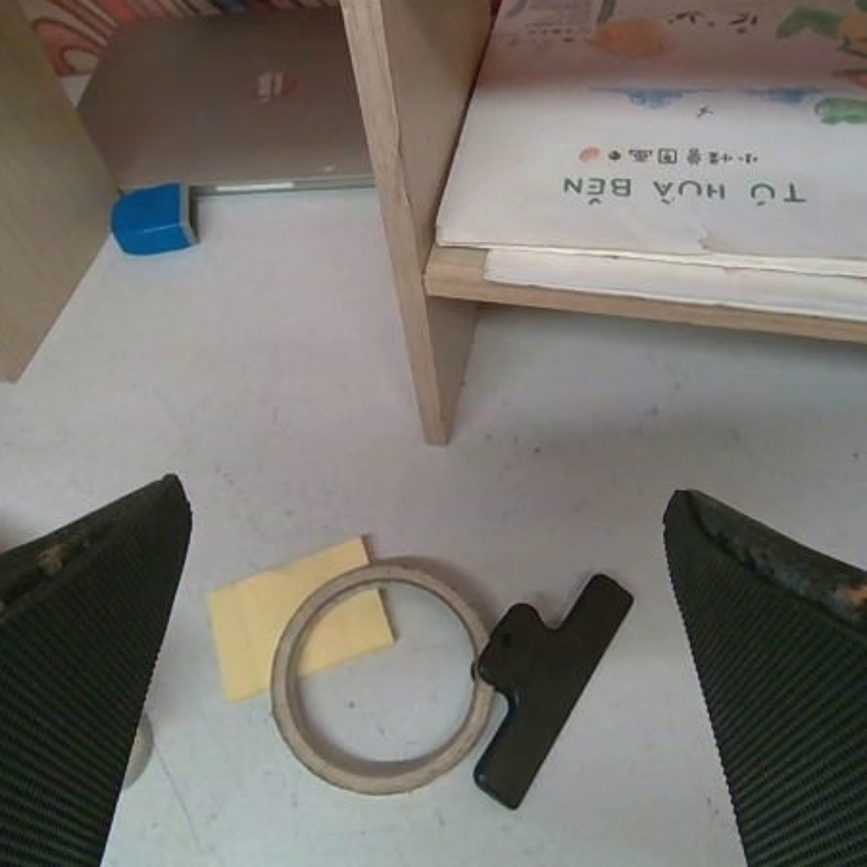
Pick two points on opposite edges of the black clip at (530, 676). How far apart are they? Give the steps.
Actual size ~ 4.3 cm
Edge pixels: (484, 650), (576, 702)
Apparent size = sqrt((576 - 484)**2 + (702 - 650)**2) = 106 px
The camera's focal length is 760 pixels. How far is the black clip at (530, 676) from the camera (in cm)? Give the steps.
Distance = focal length * actual size / apparent size = 760 * 4.3 / 106 = 30.8 cm
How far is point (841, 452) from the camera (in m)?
0.365
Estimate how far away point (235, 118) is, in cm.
53.5
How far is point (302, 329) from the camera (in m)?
0.437
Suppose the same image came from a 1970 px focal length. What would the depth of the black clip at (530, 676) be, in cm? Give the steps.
Distance = focal length * actual size / apparent size = 1970 * 4.3 / 106 = 79.9 cm
